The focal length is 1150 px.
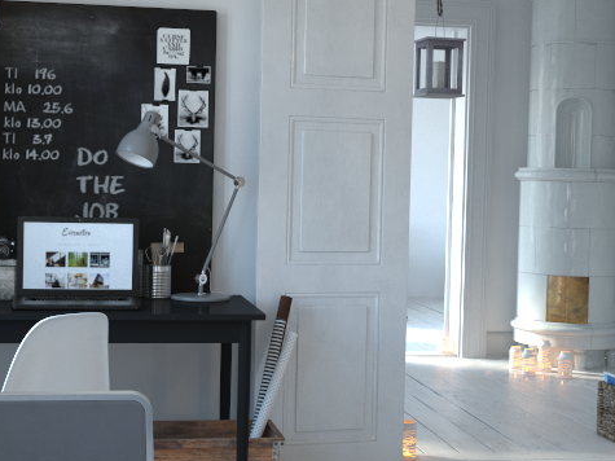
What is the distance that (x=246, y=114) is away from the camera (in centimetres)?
475

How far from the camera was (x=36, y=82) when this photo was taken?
14.8ft

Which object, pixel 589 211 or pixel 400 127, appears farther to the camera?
pixel 589 211

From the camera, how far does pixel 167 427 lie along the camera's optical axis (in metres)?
4.44

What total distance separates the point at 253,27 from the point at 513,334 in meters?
4.03

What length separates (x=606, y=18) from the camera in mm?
7653

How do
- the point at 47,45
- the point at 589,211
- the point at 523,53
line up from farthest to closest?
the point at 523,53, the point at 589,211, the point at 47,45

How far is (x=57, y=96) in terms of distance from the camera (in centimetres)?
454

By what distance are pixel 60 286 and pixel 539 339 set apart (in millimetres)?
4311

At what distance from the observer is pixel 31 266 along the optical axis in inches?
167

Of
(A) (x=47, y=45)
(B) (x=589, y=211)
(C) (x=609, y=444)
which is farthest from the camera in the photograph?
(B) (x=589, y=211)

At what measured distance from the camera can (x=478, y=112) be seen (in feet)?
26.4

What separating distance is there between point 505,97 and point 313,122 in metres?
3.78

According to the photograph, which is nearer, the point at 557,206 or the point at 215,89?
the point at 215,89

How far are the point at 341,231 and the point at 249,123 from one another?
1.92 ft

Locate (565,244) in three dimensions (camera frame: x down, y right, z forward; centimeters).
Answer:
(9, 171, 766)

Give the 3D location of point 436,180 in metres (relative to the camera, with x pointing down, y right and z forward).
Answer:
(-0.53, 1.37, 12.22)

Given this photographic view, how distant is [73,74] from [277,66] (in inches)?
32.2

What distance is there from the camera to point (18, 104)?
4.51 m

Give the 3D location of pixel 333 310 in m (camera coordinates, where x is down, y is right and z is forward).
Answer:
(0.33, 0.11, 4.73)

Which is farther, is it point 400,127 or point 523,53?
point 523,53

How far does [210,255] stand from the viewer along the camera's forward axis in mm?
4483

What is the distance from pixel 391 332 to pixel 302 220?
619 mm
